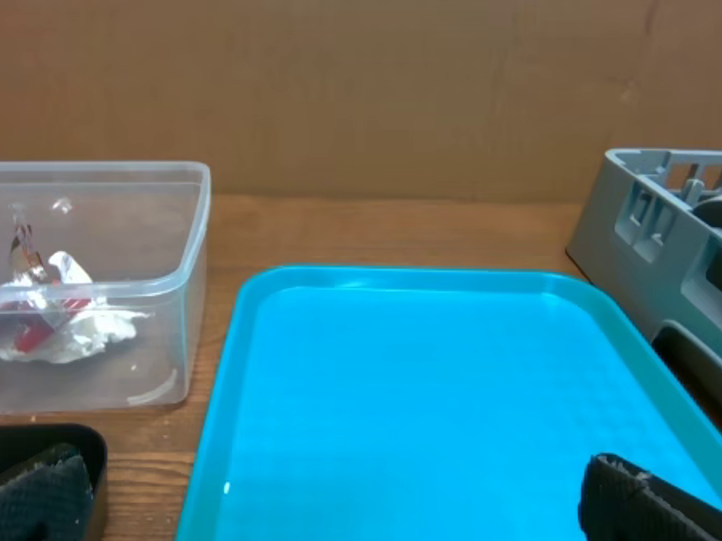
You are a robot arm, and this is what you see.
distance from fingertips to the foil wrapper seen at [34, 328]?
23.7 centimeters in a straight line.
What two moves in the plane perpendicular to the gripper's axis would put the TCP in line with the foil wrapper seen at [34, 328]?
Move the gripper 15.8 centimeters to the left and 6.6 centimeters down.
